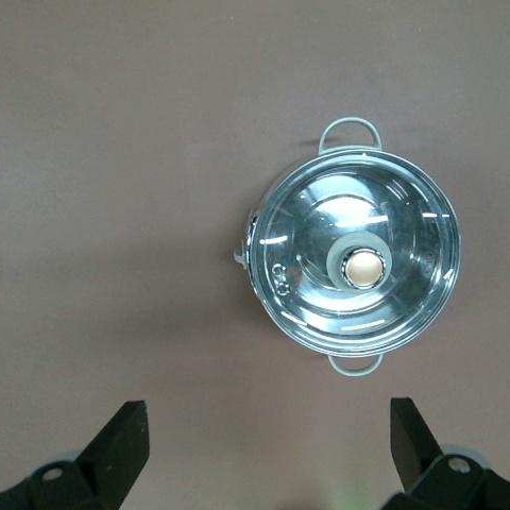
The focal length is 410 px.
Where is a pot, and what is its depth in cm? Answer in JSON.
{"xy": [354, 267], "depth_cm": 41.8}
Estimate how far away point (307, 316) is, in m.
0.502
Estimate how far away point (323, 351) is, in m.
0.477
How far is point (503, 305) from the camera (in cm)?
62.1
